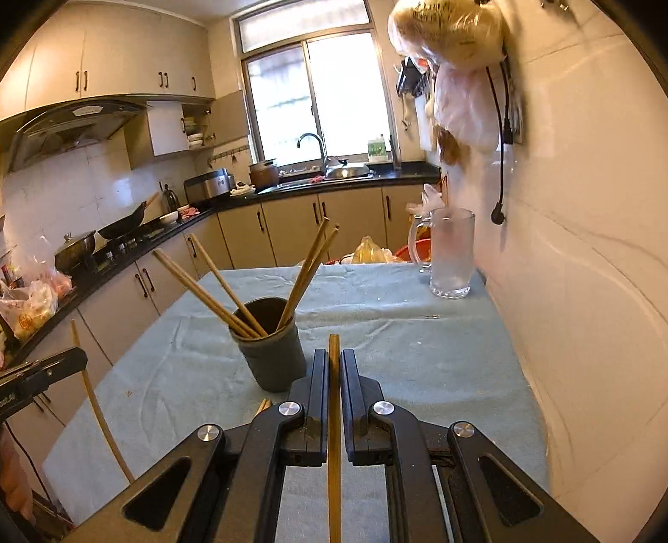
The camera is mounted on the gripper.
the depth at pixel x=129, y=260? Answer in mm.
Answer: 947
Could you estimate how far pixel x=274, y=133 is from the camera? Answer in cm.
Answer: 199
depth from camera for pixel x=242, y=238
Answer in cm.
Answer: 170
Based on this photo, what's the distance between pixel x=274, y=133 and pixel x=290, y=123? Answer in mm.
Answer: 168
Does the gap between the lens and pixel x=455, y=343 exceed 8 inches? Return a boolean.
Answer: true
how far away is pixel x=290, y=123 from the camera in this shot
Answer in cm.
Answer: 193
